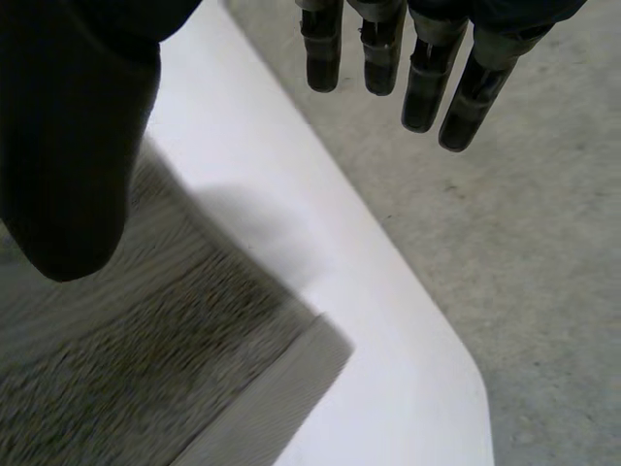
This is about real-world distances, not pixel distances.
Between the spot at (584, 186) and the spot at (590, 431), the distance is 31.8 cm.
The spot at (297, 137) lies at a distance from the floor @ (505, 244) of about 29.7 cm.
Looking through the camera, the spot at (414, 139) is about 49.9 cm away.
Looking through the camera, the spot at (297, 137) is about 48.4 cm away.
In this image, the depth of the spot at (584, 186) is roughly 44.1 cm.
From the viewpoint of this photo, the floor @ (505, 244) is 48.5 cm away.
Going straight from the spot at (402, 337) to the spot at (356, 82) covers 33.5 cm.
